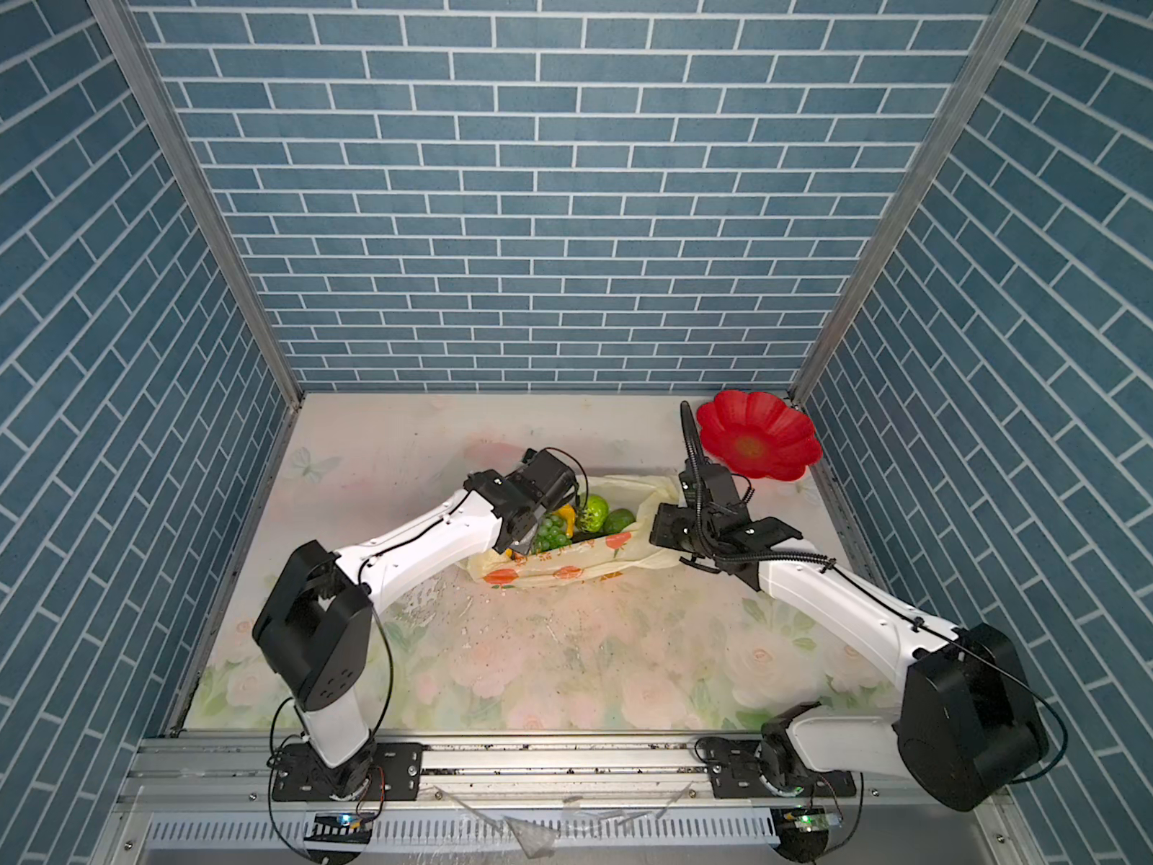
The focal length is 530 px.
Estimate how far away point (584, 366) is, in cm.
121.9
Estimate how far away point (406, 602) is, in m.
0.91
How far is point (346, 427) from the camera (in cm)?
117.6
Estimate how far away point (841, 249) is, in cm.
99.8
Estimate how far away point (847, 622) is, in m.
0.51
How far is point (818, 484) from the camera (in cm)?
110.4
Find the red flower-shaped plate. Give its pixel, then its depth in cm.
(762, 435), 116.9 cm
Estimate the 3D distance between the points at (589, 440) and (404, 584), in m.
0.71
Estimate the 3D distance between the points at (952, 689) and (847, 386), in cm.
81.6
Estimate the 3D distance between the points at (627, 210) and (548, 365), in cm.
38.9
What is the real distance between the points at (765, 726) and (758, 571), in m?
0.24
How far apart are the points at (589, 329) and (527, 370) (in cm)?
18.0
